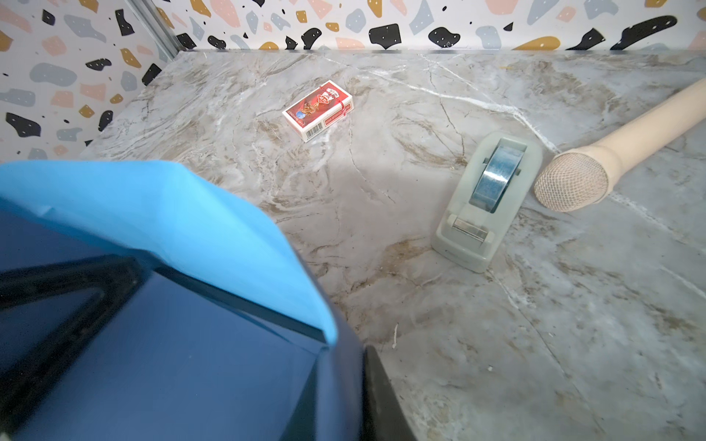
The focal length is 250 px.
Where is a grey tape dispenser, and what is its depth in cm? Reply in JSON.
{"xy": [485, 203], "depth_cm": 21.3}
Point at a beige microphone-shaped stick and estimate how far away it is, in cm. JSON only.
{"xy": [612, 160], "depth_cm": 20.3}
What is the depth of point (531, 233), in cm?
23.1
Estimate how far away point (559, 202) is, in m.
0.217
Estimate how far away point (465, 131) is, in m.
0.306
